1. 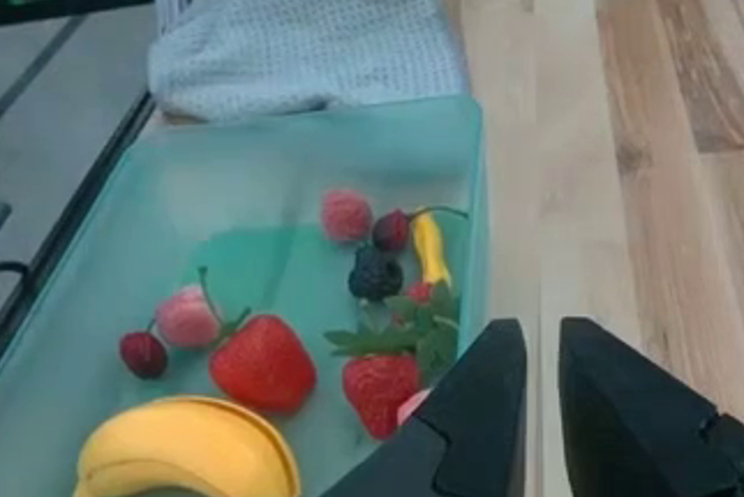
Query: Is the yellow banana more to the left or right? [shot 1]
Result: left
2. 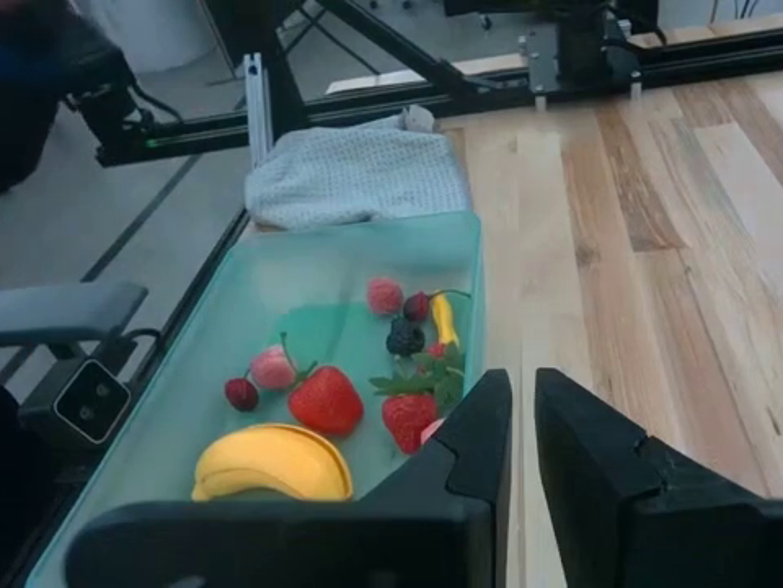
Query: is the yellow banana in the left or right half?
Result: left
